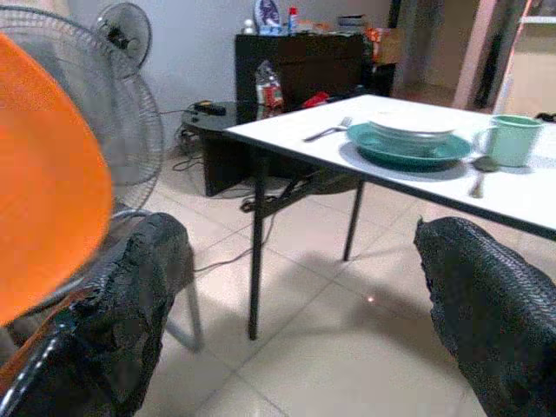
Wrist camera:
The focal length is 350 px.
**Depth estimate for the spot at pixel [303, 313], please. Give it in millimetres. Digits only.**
1210

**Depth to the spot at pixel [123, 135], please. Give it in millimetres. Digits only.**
765

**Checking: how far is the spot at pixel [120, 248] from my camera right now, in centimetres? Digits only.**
7.4

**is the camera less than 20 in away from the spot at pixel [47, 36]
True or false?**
False.

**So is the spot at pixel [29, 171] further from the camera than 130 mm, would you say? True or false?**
True.

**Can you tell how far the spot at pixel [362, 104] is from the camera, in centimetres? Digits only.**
103.0

